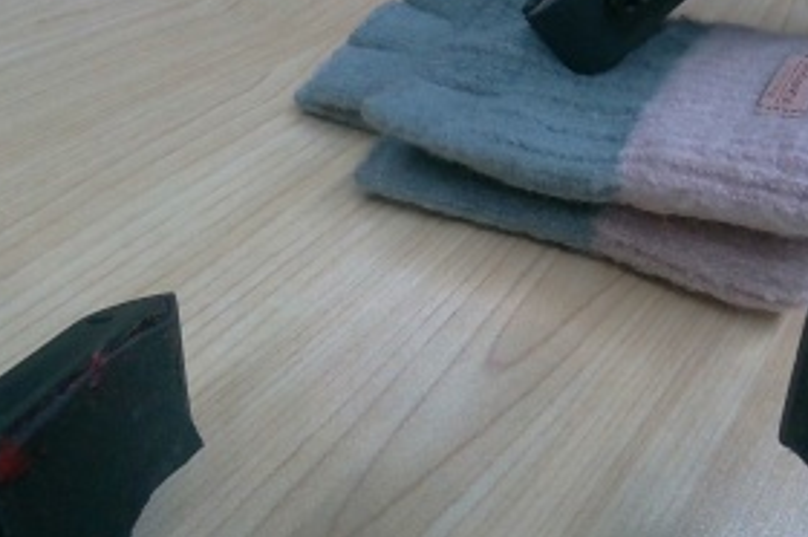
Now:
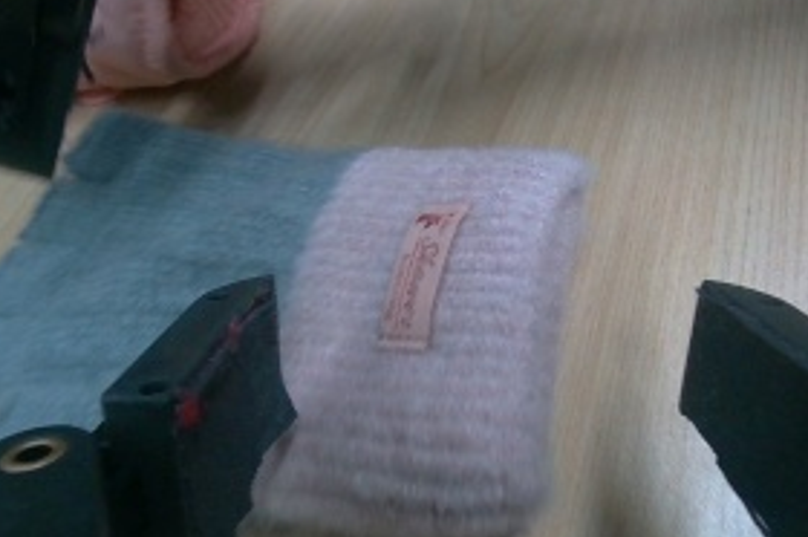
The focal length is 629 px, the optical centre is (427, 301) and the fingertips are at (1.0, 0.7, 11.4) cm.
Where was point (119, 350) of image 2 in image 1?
[502, 85]
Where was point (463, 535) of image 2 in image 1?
[745, 288]
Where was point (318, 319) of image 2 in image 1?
[697, 91]
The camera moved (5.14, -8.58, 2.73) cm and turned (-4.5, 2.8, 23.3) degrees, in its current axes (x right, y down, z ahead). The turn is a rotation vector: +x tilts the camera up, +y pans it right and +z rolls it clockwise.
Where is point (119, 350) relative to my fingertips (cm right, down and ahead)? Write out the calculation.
Match in image 1: (502, 85)
Lens distortion: small
With the camera's turn undone = (502, 85) rotated by (4.5, -2.8, -23.3) degrees = (369, 23)
Parallax in y = 23 - 350 = -327 px
Pixels from centre = 23 - 301 = -278 px
Depth = (focal length * move down - pixels from centre * move ahead) / parallax = (629 * (-8.58) - (-278) * 2.73) / (-327) = (-5396.82 - (-758.94)) / (-327) = -4637.88 / (-327) = 14.2 cm
Right of the camera = (x - centre x) * depth / focal length = (119 - 427) * 14.2 / 629 = -7.0 cm
Down from the camera = (y - centre y) * depth / focal length = (350 - 301) * 14.2 / 629 = 1.1 cm
Offset = (right, down, depth) - fingertips = (-7.0, 1.1, 14.2) - (1.0, 0.7, 11.4) = (-8.0, 0.4, 2.8) cm
Is that point where the fingertips would close? no
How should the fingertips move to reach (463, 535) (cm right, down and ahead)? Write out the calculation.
Match in image 1: (745, 288)
Lens distortion: small
With the camera's turn undone = (745, 288) rotated by (4.5, -2.8, -23.3) degrees = (671, 123)
Parallax in y = 123 - 535 = -412 px
Pixels from centre = 123 - 301 = -178 px
Depth = (focal length * move down - pixels from centre * move ahead) / parallax = (629 * (-8.58) - (-178) * 2.73) / (-412) = (-5396.82 - (-485.94)) / (-412) = -4910.88 / (-412) = 11.9 cm
Right of the camera = (x - centre x) * depth / focal length = (463 - 427) * 11.9 / 629 = 0.7 cm
Down from the camera = (y - centre y) * depth / focal length = (535 - 301) * 11.9 / 629 = 4.4 cm
Offset = (right, down, depth) - fingertips = (0.7, 4.4, 11.9) - (1.0, 0.7, 11.4) = (-0.3, 3.7, 0.5) cm
Is that point where the fingertips would close? no
